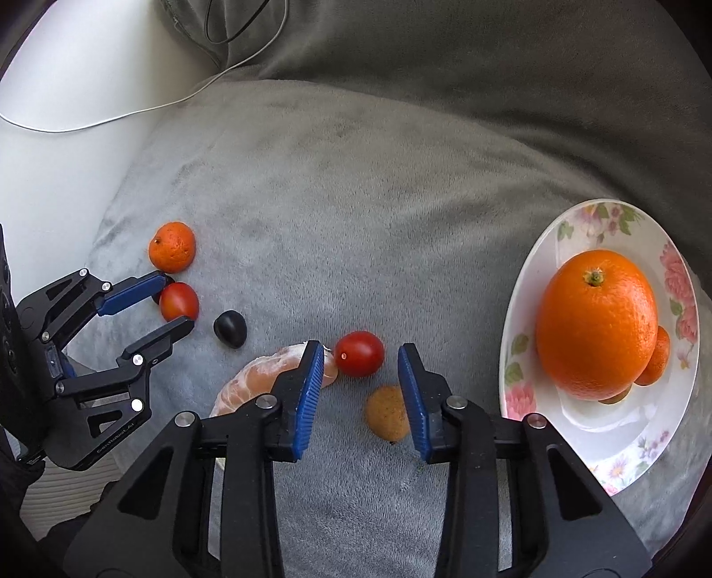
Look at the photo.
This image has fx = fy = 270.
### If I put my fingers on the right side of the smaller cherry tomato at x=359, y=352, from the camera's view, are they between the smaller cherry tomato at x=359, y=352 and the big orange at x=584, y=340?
yes

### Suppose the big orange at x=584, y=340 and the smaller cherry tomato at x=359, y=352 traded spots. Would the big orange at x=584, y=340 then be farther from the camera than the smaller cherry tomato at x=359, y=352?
yes

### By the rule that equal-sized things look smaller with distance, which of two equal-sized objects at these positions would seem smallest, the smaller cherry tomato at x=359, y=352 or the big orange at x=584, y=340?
the smaller cherry tomato

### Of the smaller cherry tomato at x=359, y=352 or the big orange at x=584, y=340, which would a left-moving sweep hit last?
the smaller cherry tomato

